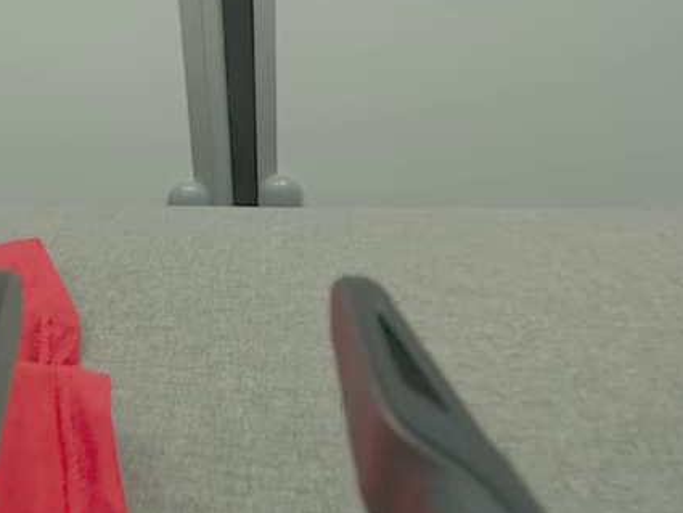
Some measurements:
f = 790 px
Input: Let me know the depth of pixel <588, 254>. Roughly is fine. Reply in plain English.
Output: About 36 cm from the camera.
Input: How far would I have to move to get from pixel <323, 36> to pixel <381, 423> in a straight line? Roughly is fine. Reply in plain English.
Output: I'd say 62 cm.
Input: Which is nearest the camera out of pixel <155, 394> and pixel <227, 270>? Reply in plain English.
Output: It looks like pixel <155, 394> is nearer.
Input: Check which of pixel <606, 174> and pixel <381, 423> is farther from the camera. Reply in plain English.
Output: Pixel <606, 174> is the more distant one.
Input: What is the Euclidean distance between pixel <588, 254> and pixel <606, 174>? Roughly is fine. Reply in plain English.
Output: Just about 39 cm.
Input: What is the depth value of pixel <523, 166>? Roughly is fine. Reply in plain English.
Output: 73 cm or so.
